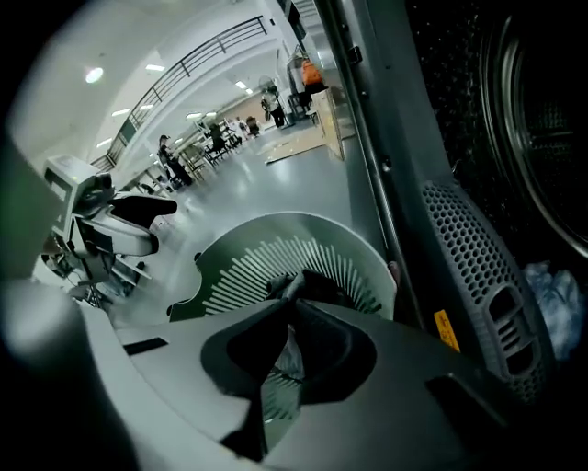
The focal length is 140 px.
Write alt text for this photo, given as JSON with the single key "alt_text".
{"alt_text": "Wrist-camera view of a gripper over a laundry basket beside an open machine with a metal drum, in a large bright room."}
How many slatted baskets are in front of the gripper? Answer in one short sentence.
There is one slatted basket in front of the gripper.
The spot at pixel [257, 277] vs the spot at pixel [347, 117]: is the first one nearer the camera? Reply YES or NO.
NO
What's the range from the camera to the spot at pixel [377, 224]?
167 mm
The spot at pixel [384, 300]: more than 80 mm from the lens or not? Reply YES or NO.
YES
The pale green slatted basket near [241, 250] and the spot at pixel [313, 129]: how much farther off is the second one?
1588 mm
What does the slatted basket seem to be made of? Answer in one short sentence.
The basket seems to be made of plastic.
